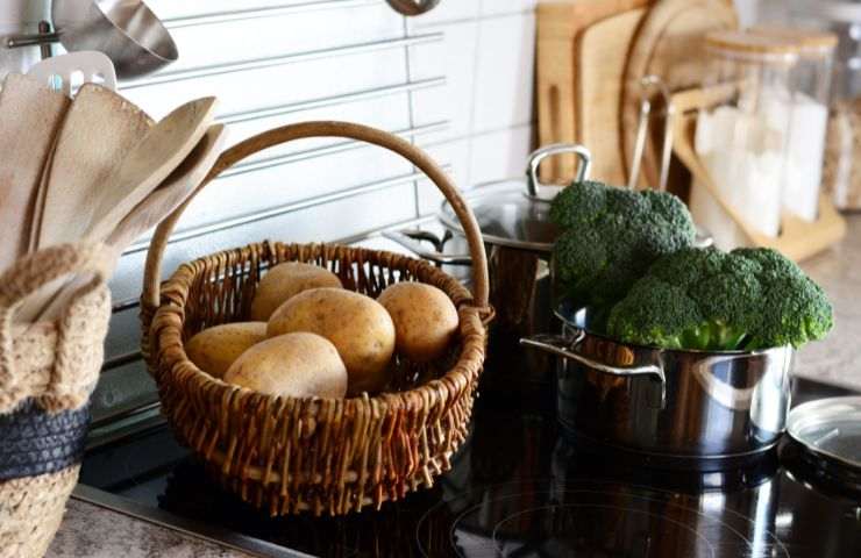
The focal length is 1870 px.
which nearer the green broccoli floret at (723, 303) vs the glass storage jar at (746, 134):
green broccoli floret
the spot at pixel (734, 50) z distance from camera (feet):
8
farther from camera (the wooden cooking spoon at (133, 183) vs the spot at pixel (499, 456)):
spot at pixel (499, 456)
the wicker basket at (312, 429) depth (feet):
4
